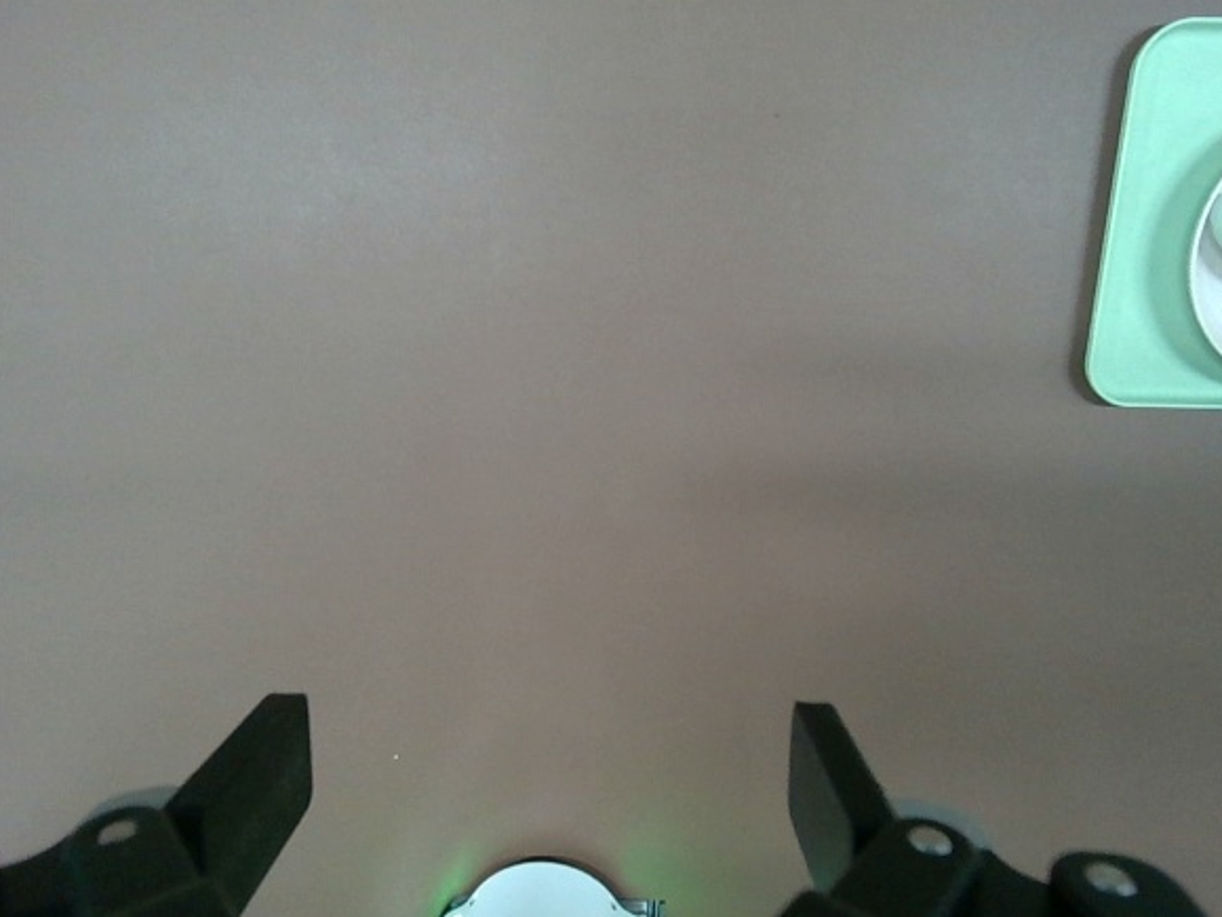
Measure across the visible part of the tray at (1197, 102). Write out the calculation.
True size ≈ 26.7 cm
Edges: (1177, 22), (1177, 405)
Apparent size = 405 - 22 = 383 px
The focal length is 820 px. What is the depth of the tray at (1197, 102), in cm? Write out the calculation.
Depth = focal length × true size / apparent size = 820 × 26.7 / 383 = 57.2 cm
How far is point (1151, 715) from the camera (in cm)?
67.3
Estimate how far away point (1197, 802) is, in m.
0.691
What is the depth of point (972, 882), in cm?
9.8
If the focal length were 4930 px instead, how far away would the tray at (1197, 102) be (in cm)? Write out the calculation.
Depth = focal length × true size / apparent size = 4930 × 26.7 / 383 = 343.7 cm
